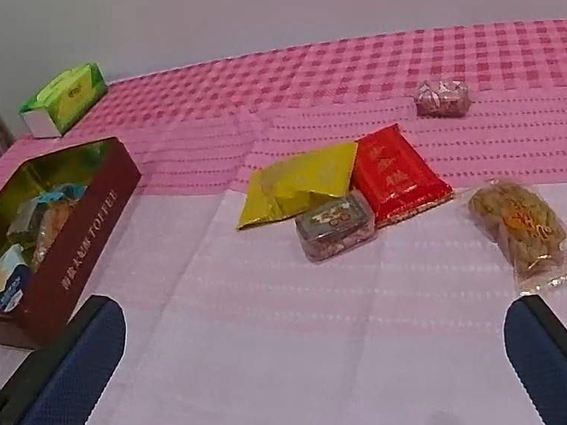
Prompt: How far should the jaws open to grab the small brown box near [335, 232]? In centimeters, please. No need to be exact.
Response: 4

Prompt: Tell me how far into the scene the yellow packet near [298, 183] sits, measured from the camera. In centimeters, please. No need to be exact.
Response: 36

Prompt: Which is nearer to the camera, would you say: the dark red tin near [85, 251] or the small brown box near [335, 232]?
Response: small brown box

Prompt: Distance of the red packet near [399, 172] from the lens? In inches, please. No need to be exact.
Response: 14

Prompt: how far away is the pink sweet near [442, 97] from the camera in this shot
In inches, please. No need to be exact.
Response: 16

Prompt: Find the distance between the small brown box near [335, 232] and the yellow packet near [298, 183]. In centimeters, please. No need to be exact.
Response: 7

